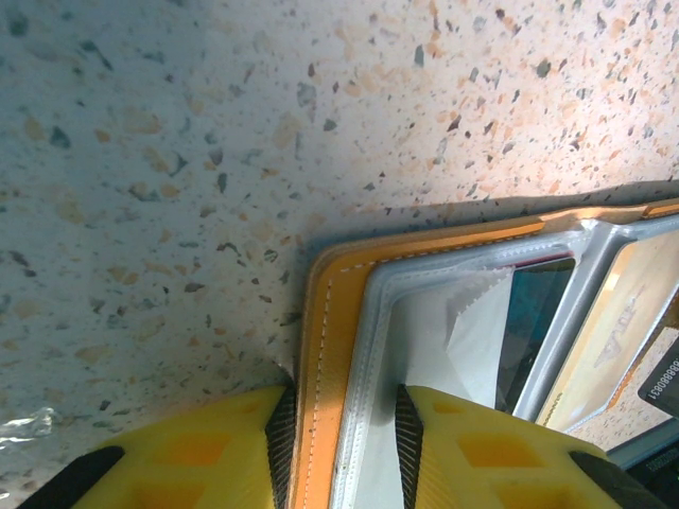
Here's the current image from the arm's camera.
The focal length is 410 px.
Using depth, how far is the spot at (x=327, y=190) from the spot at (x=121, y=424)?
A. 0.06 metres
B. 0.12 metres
A. 0.06 metres
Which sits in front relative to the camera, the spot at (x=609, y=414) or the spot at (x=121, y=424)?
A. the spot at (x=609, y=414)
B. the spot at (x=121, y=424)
B. the spot at (x=121, y=424)
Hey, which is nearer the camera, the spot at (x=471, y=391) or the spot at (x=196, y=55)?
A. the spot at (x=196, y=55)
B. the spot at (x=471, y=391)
A. the spot at (x=196, y=55)
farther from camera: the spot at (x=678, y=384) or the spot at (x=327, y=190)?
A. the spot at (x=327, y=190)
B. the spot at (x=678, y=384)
B. the spot at (x=678, y=384)
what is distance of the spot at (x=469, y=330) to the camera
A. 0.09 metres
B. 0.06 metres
A. 0.09 metres
